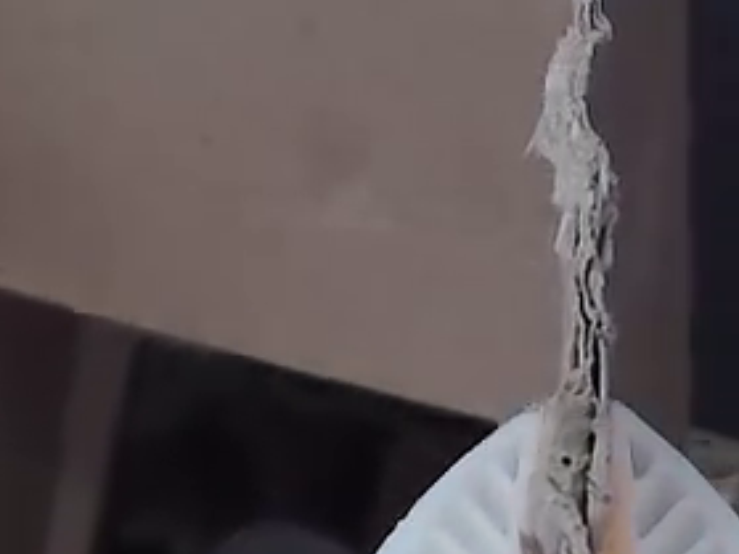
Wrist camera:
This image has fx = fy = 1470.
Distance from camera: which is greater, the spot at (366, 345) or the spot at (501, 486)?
The spot at (366, 345)
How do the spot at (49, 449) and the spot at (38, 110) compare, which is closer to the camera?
The spot at (38, 110)
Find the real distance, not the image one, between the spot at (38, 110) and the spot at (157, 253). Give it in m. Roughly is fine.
Approximately 0.03 m
